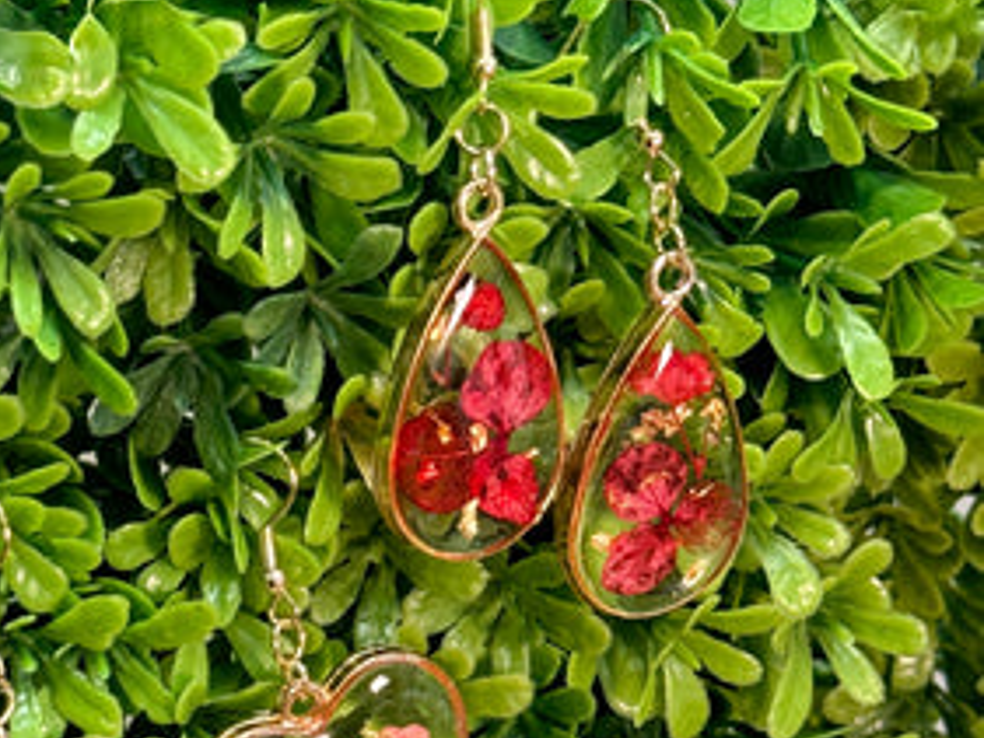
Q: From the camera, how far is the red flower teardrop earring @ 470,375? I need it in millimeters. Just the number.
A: 367
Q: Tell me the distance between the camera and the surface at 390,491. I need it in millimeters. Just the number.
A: 367
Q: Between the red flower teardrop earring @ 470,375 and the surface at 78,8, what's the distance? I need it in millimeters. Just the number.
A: 50
